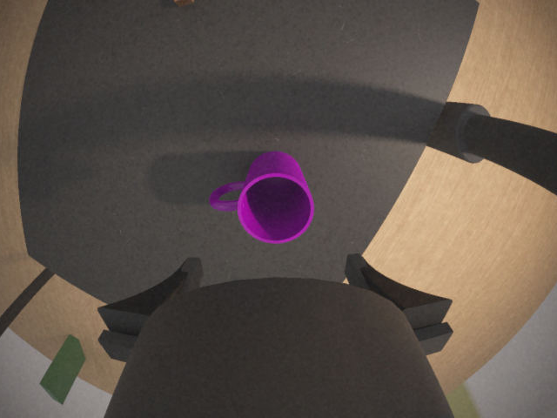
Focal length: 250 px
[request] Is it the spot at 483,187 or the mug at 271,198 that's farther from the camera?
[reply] the spot at 483,187
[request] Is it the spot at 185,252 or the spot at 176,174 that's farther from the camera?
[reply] the spot at 185,252
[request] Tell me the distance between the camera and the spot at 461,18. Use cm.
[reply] 21.1 cm
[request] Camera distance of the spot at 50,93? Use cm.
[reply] 23.9 cm
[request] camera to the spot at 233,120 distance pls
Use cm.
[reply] 28.0 cm
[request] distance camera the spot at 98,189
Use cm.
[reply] 30.9 cm
